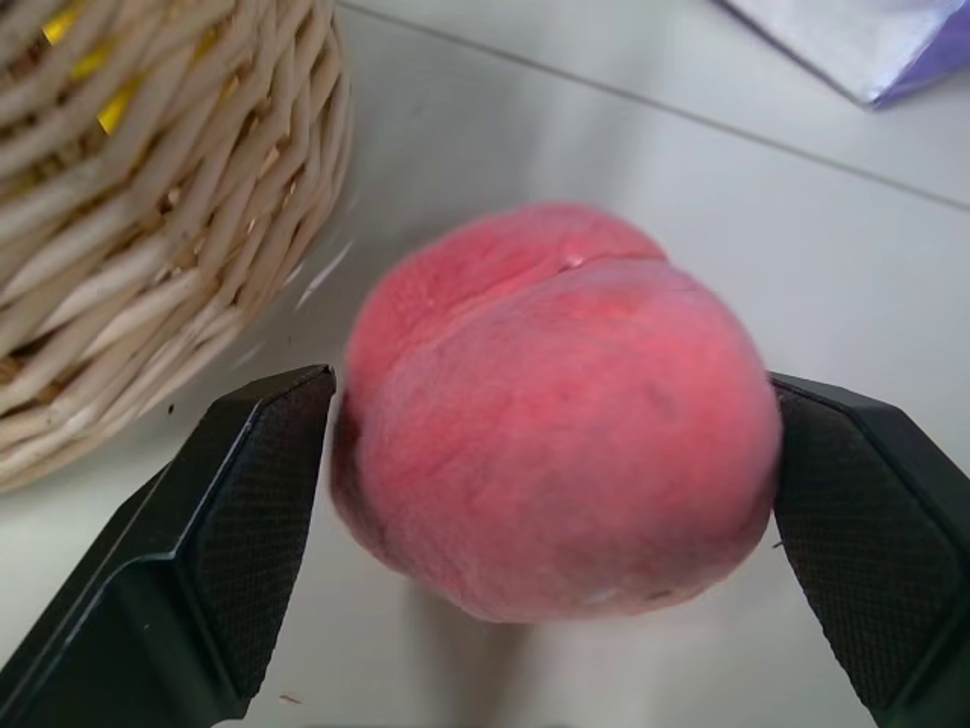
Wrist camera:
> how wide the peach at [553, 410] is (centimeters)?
About 6.3 centimeters.
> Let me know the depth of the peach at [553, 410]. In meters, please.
About 0.070 meters.
